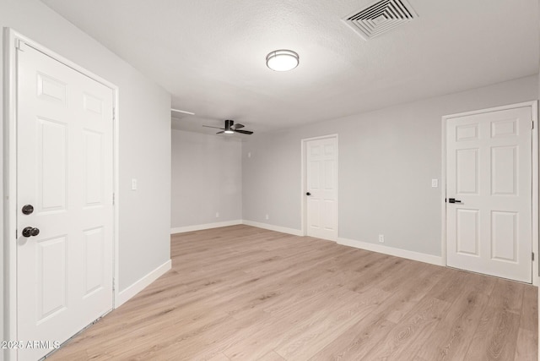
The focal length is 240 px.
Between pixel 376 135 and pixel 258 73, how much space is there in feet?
8.55

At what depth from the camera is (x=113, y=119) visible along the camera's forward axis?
7.84 feet

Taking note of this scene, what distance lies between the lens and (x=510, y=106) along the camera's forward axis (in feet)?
10.2

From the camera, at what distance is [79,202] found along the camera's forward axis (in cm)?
201

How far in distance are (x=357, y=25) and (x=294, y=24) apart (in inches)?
20.6

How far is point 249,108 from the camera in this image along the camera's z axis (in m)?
4.32

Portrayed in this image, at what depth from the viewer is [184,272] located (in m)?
3.36

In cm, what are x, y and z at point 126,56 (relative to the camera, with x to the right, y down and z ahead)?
(-147, -128, 247)

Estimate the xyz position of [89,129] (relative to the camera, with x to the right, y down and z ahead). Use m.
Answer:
(-1.57, -0.44, 2.10)

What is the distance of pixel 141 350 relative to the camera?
178cm

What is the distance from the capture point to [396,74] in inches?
115

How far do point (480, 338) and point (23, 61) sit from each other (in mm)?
3912

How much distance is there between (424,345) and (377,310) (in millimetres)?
526

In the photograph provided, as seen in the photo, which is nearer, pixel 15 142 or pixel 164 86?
pixel 15 142

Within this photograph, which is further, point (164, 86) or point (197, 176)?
point (197, 176)

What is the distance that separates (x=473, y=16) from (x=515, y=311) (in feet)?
8.88

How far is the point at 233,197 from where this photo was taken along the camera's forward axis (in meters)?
7.15

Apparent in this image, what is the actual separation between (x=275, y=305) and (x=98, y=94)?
265 cm

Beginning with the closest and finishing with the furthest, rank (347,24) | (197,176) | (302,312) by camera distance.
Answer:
(347,24), (302,312), (197,176)

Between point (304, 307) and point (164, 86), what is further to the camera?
point (164, 86)

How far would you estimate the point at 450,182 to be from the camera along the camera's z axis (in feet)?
11.7

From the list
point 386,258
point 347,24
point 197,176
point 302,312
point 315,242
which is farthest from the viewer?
point 197,176

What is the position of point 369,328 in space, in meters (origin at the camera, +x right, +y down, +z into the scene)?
(0.87, 1.28, 2.08)
